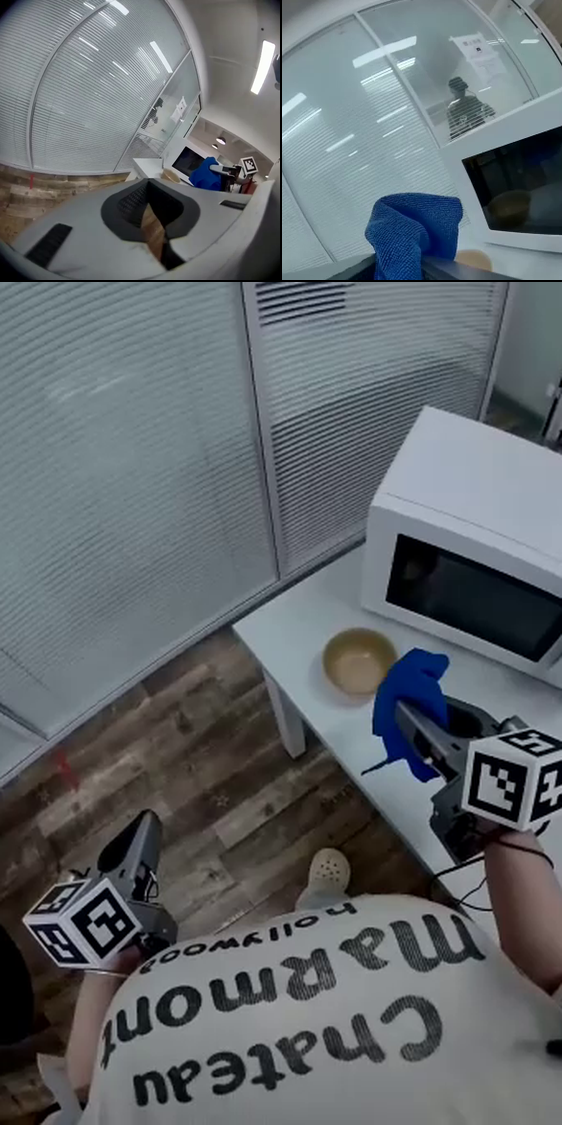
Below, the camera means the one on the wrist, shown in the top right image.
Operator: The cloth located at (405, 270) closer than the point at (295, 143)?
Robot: yes
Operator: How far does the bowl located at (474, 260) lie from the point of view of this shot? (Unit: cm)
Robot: 21.8 cm
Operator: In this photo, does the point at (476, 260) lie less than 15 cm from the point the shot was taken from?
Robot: no
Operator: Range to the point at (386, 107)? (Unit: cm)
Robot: 95.7 cm
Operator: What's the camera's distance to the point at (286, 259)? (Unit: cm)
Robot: 56.7 cm
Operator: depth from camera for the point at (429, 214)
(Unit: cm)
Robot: 9.4 cm
